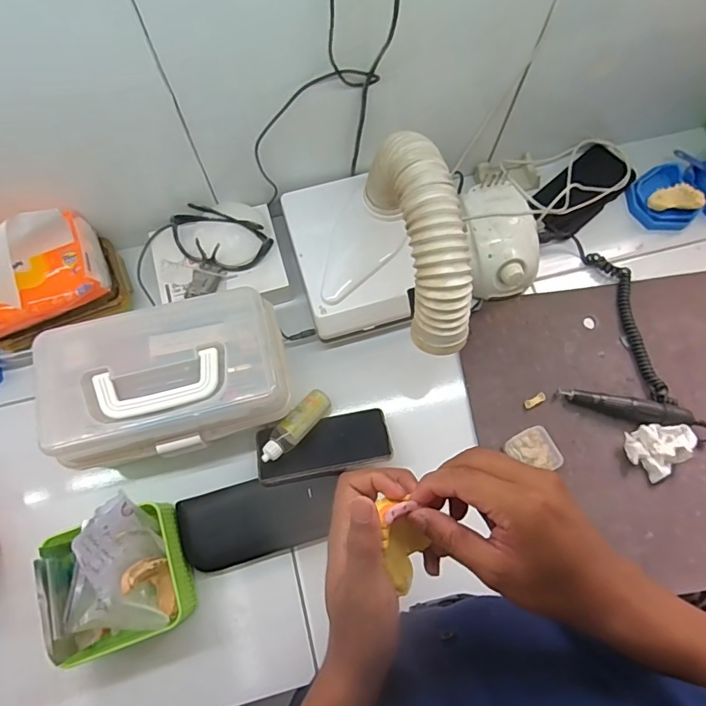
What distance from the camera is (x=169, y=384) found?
1.716 ft

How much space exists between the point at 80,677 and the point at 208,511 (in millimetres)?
225

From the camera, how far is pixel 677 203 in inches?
26.23

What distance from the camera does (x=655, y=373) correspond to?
615 millimetres

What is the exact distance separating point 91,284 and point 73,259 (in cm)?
3.5

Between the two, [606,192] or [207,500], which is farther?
[606,192]

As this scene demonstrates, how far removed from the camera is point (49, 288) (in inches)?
21.80

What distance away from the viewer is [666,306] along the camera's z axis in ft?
2.101

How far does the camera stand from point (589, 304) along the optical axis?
0.658 m

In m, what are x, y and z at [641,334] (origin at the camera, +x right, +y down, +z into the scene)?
(0.388, -0.025, 0.632)

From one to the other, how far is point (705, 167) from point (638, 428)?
403mm

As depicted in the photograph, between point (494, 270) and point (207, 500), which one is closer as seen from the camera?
point (207, 500)

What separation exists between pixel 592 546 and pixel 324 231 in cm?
47.2

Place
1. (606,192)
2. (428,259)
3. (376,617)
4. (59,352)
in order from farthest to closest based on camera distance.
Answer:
(606,192) → (59,352) → (428,259) → (376,617)

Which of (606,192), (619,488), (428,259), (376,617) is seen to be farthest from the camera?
(606,192)

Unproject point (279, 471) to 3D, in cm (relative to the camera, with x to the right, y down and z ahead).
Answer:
(-8.8, 14.1, 56.0)

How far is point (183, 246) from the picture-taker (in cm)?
63.0

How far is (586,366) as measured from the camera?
633mm

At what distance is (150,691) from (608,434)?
0.622 m

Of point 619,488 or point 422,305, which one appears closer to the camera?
point 422,305

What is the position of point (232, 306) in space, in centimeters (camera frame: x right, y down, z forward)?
(-13.6, -5.3, 53.2)

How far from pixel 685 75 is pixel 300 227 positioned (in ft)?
2.072

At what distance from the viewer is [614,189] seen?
0.675 metres
